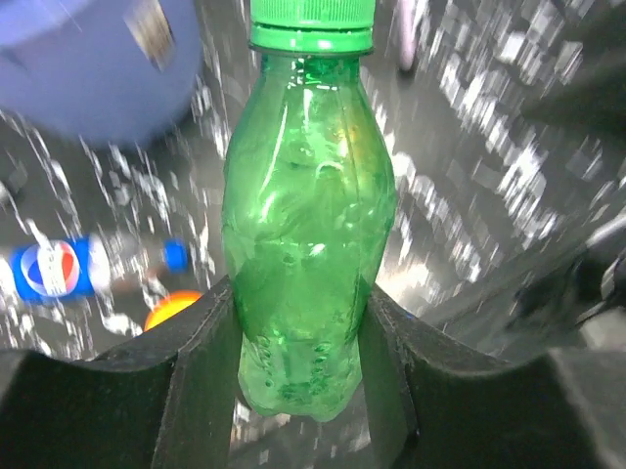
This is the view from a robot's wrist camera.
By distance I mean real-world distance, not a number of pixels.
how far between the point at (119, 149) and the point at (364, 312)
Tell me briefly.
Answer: They're about 42.8 cm apart.
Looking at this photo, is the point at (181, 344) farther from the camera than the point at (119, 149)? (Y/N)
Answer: N.
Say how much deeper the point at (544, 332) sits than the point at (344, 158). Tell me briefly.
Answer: The point at (544, 332) sits 40.0 cm further back.
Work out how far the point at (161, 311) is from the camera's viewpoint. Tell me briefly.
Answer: Around 43.7 cm.
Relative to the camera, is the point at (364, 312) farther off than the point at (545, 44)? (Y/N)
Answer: N.
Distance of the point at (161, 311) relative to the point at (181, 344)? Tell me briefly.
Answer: Approximately 38.8 cm.
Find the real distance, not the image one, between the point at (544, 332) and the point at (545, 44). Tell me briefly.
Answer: About 38.0 cm, straight-line.
